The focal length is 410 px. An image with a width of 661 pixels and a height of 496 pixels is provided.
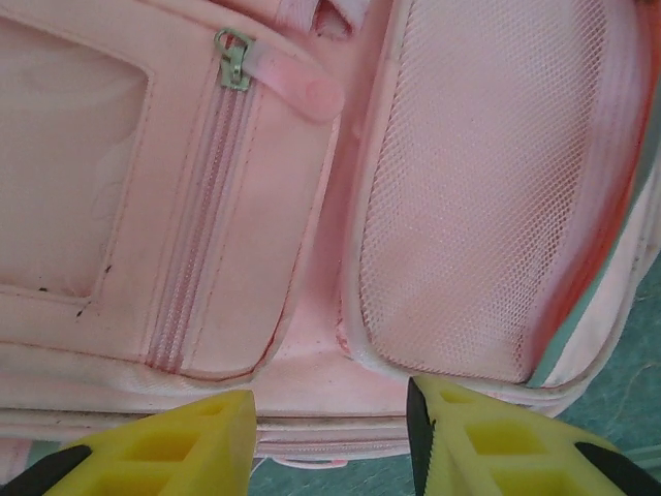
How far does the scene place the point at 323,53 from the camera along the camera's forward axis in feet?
0.446

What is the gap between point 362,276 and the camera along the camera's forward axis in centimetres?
14.0

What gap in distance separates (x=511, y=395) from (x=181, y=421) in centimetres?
13.7

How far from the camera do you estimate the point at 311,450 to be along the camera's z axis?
6.37 inches

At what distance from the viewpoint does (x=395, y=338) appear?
0.476ft

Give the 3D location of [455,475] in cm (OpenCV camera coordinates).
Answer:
(1.9, 3.3, 5.8)

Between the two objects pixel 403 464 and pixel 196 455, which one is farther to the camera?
pixel 403 464

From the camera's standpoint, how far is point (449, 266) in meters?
0.151

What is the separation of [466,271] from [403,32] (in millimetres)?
88

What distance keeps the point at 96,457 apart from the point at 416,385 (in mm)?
57

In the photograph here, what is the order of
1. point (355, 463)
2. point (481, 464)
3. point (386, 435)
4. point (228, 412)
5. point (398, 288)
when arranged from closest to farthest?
point (481, 464) < point (228, 412) < point (398, 288) < point (386, 435) < point (355, 463)

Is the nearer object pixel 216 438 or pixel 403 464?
pixel 216 438

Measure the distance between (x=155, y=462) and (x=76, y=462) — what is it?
0.041 feet

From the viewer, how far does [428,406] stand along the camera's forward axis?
2.85 inches

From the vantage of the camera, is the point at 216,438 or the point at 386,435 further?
the point at 386,435

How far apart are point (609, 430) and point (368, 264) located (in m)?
0.364

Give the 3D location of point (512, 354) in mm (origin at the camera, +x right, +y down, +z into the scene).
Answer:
(76, 43, 164)

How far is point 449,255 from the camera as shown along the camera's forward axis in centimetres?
15.1

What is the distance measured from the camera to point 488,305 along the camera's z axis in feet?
0.518

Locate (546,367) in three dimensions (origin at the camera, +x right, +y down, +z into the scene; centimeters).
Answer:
(9.2, 4.9, 16.7)

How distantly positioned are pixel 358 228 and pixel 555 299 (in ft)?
0.300

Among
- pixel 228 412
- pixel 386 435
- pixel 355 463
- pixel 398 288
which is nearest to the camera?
pixel 228 412

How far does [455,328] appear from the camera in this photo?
0.154 meters
